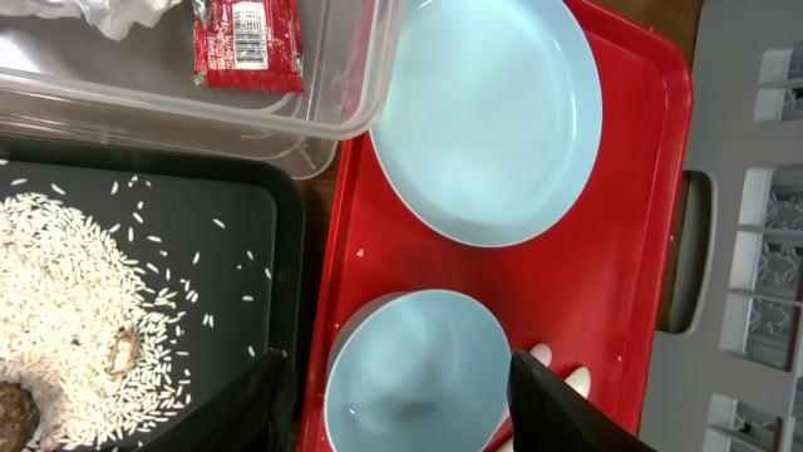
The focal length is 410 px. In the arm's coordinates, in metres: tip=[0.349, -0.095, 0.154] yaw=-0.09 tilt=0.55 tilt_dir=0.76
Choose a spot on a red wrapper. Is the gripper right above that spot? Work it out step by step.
Red wrapper: at (249, 43)
Spot straight below the gripper: (306, 278)
Offset right in the image: about -0.028 m
Offset up in the image: about 0.124 m
Image right, in the arm's axes = (cos(yaw), sin(yaw)) = (cos(-0.09), sin(-0.09)) = (0.996, -0.090)
Image up, in the arm's axes = (-sin(yaw), cos(yaw)) = (0.090, 0.996)
Move = offset right * image right + offset up * image up = -0.028 * (0.996, -0.090) + 0.124 * (0.090, 0.996) = (-0.017, 0.126) m
New position = tip + move = (0.349, -0.095) + (-0.017, 0.126) = (0.332, 0.031) m
Length of the move = sqrt((-0.017)^2 + 0.126^2) = 0.127 m
Lined up (within 0.02 m)? 0.127 >= 0.02, so no
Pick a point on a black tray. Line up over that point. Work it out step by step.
Black tray: at (205, 188)
Spot straight below the gripper: (306, 278)
Offset right in the image: about -0.050 m
Offset up in the image: about 0.048 m
Image right, in the arm's axes = (cos(yaw), sin(yaw)) = (cos(-0.09), sin(-0.09)) = (0.996, -0.090)
Image up, in the arm's axes = (-sin(yaw), cos(yaw)) = (0.090, 0.996)
Move = offset right * image right + offset up * image up = -0.050 * (0.996, -0.090) + 0.048 * (0.090, 0.996) = (-0.045, 0.052) m
New position = tip + move = (0.349, -0.095) + (-0.045, 0.052) = (0.304, -0.043) m
Length of the move = sqrt((-0.045)^2 + 0.052^2) = 0.069 m
Lined up before moving (within 0.02 m)? 0.069 >= 0.02, so no
